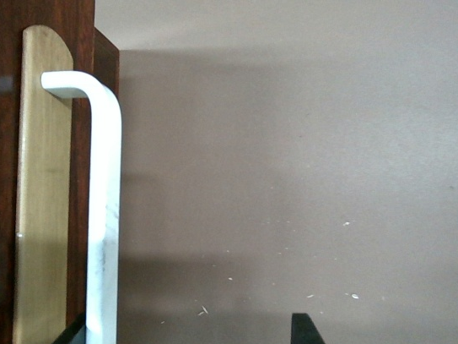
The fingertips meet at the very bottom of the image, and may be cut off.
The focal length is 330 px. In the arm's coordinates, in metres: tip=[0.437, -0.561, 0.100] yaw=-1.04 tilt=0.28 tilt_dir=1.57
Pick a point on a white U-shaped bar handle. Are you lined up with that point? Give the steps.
White U-shaped bar handle: pixel (105, 212)
Spot straight below the gripper: (235, 287)
Error right in the picture ≈ -0.023 m
Error up in the picture ≈ 0.059 m
Picture right, in the arm's axes = (cos(yaw), sin(yaw)) = (cos(-1.04), sin(-1.04)) = (0.506, -0.862)
Picture up, in the arm's axes = (-sin(yaw), cos(yaw)) = (0.862, 0.506)
Move = error right × picture right + error up × picture up = -0.023 × (0.506, -0.862) + 0.059 × (0.862, 0.506) = (0.039, 0.050) m
Target = tip + move = (0.437, -0.561) + (0.039, 0.050) = (0.476, -0.511) m
Length of the move = √(0.039² + 0.050²) = 0.063 m
Lined up (within 0.02 m)? 0.063 ≥ 0.02, so no
